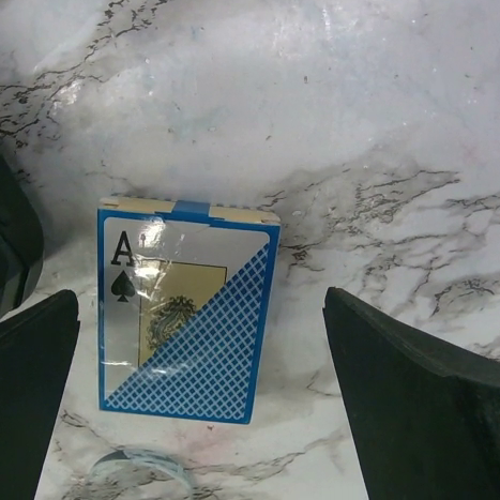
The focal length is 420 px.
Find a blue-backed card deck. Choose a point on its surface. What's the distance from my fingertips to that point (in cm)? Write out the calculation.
Where the fingertips would meet: at (200, 301), depth ~ 14.9 cm
Blue-backed card deck: at (186, 267), depth ~ 15.3 cm
Ahead = object depth - fingertip depth = 15.3 - 14.9 = 0.4 cm
Right of the fingertips ~ -0.5 cm
Down from the fingertips ~ -1.2 cm
Total distance = sqrt(ahead**2 + right**2 + down**2) = sqrt(0.4**2 + (-0.5)**2 + (-1.2)**2) = 1.4 cm
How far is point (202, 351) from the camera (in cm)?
16.5
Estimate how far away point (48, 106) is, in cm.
15.7
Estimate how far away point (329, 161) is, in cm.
16.0
